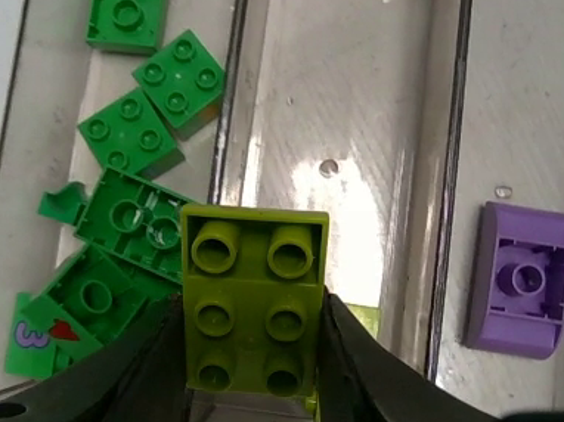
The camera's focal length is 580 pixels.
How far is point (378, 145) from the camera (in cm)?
25.9
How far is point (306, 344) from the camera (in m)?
0.141
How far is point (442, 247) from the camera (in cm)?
19.4
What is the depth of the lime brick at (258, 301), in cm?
13.5
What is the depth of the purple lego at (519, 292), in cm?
23.4
